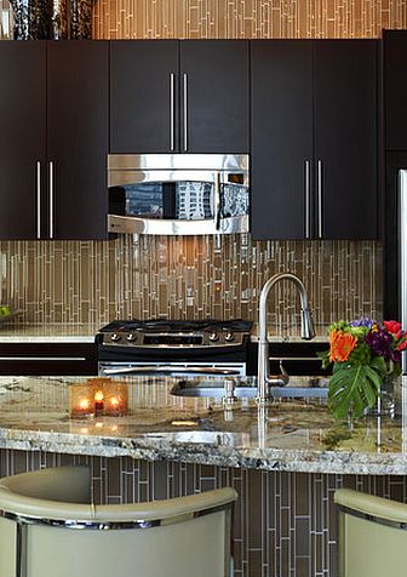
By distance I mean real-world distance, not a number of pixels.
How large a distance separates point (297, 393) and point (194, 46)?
91.7 inches

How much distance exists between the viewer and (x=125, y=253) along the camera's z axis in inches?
233

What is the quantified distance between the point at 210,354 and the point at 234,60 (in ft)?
4.81

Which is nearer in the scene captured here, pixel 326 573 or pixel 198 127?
pixel 326 573

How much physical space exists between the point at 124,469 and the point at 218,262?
267cm

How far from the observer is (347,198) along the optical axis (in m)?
5.50

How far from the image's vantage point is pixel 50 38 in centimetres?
563

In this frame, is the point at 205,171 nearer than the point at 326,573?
No

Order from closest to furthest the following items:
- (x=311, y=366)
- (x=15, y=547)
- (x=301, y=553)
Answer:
(x=15, y=547) < (x=301, y=553) < (x=311, y=366)

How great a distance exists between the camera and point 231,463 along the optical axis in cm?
282

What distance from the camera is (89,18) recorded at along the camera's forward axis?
5648 mm

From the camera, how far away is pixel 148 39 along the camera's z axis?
18.6 feet

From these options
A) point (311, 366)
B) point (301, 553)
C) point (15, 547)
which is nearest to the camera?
point (15, 547)

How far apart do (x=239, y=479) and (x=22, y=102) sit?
286 cm

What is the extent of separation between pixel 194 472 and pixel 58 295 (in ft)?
9.03

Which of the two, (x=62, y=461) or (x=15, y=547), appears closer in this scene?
(x=15, y=547)

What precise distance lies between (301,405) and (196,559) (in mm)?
786

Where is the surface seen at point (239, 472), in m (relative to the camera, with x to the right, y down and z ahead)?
(0.11, 0.54, 3.33)

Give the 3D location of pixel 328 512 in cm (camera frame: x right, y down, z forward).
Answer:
(37, 66, 331)

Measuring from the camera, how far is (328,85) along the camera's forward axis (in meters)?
5.48

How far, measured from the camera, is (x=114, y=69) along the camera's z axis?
5.52 metres

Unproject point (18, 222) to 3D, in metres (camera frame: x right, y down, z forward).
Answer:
(-0.92, -0.33, 5.59)

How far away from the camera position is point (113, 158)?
5.55 meters
